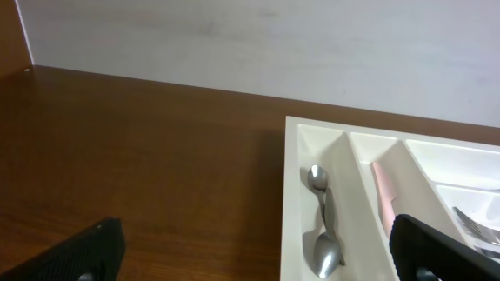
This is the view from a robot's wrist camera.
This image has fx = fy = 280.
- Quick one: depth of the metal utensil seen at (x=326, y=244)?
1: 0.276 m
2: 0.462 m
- 1: 0.276 m
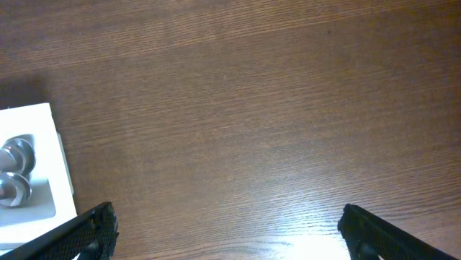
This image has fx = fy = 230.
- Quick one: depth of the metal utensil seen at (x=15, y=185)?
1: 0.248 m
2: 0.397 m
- 1: 0.248 m
